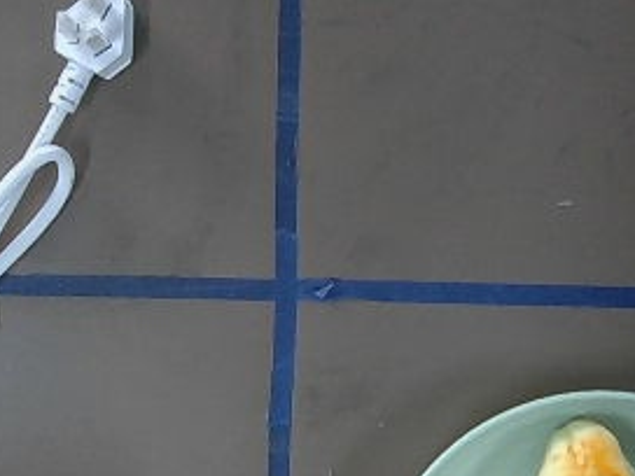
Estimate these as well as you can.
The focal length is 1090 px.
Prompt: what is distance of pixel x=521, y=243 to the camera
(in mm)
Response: 494 millimetres.

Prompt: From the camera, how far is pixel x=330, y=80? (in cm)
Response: 49 centimetres.

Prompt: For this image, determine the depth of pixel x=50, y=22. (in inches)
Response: 19 inches.

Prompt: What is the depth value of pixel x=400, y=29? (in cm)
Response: 49 centimetres.

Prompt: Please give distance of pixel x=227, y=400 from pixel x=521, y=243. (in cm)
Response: 15 centimetres.

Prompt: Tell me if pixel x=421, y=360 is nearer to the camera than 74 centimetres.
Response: Yep.

